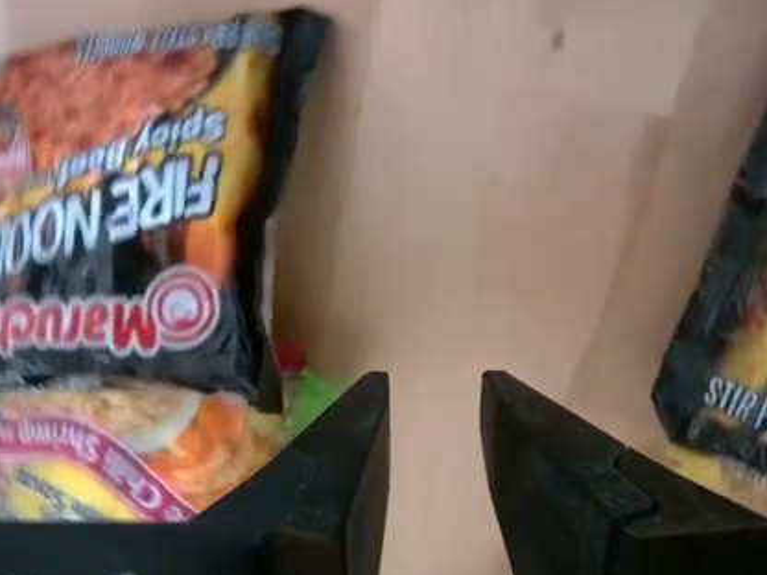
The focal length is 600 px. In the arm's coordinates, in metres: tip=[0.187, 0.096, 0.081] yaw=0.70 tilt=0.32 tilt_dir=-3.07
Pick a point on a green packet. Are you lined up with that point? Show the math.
Green packet: pixel (126, 454)
Spot straight below the gripper: (491, 317)
Offset right in the image ~ -0.117 m
Offset up in the image ~ -0.045 m
Image right, in the arm's axes = (cos(yaw), sin(yaw)) = (cos(0.70), sin(0.70)) = (0.765, 0.644)
Image up, in the arm's axes = (-sin(yaw), cos(yaw)) = (-0.644, 0.765)
Move = offset right * image right + offset up * image up = -0.117 * (0.765, 0.644) + (-0.045) * (-0.644, 0.765) = (-0.061, -0.110) m
Target = tip + move = (0.187, 0.096) + (-0.061, -0.110) = (0.126, -0.014) m
Distance to move = sqrt((-0.061)**2 + (-0.110)**2) = 0.126 m
Lined up (within 0.02 m)? 0.126 >= 0.02, so no
